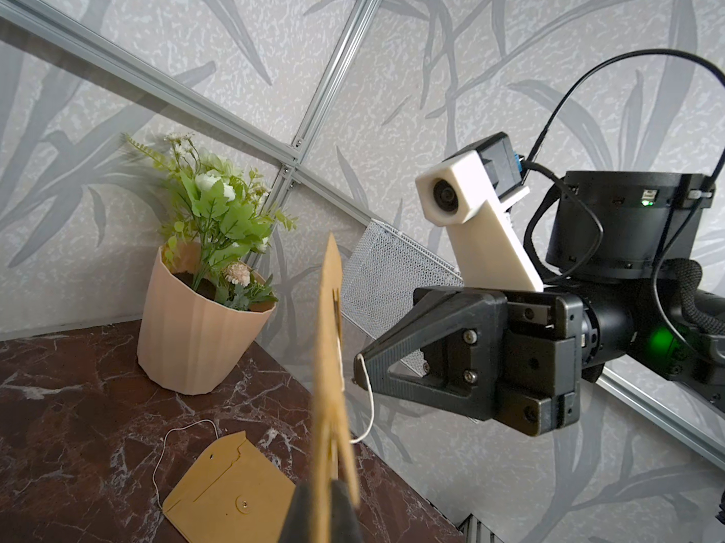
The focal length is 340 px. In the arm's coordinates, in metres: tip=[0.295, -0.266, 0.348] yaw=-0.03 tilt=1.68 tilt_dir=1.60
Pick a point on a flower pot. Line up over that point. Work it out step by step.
Flower pot: pixel (195, 336)
Where the gripper would land: (321, 498)
Offset right in the picture ≈ -0.100 m
Offset up in the picture ≈ 0.386 m
Picture right, in the arm's axes = (cos(yaw), sin(yaw)) = (cos(-0.03), sin(-0.03)) = (1.000, -0.030)
Picture up, in the arm's axes = (-sin(yaw), cos(yaw)) = (0.030, 1.000)
Move = offset right × picture right + offset up × picture up = -0.100 × (1.000, -0.030) + 0.386 × (0.030, 1.000) = (-0.088, 0.389) m
Goal = tip + move = (0.295, -0.266) + (-0.088, 0.389) = (0.207, 0.123) m
Length of the move = √((-0.088)² + 0.389²) = 0.399 m
Lined up to begin with (within 0.02 m)? 0.399 ≥ 0.02, so no
